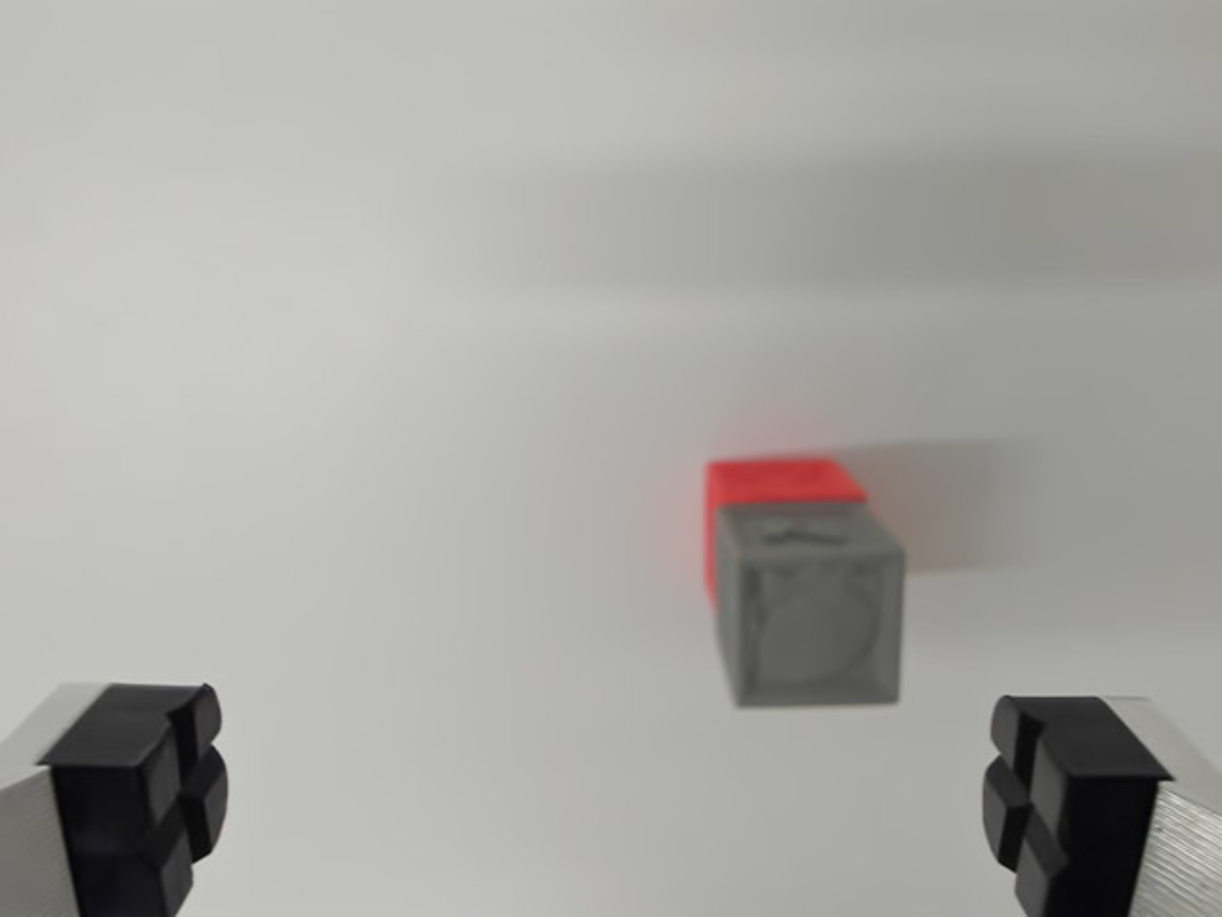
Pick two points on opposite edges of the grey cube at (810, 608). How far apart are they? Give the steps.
Real size ≈ 7.1 cm
Opposite edges: (810, 503), (810, 703)
Size in the image = 703 − 503 = 200 px
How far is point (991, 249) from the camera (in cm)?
38.6
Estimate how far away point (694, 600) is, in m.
0.42
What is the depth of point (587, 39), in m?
0.36
